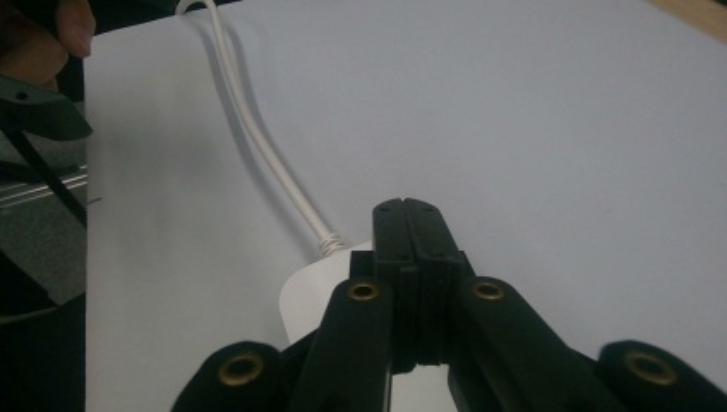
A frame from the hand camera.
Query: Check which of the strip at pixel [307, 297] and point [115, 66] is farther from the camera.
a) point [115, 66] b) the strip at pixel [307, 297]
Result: a) point [115, 66]
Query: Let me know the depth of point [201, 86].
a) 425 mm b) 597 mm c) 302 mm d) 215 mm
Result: c) 302 mm
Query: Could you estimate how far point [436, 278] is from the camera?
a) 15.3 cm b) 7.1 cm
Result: b) 7.1 cm
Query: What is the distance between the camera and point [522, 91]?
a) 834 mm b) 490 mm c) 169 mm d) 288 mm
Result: d) 288 mm
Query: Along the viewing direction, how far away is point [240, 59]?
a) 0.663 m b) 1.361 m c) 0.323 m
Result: c) 0.323 m
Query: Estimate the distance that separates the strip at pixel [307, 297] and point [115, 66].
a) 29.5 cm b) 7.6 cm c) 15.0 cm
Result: a) 29.5 cm
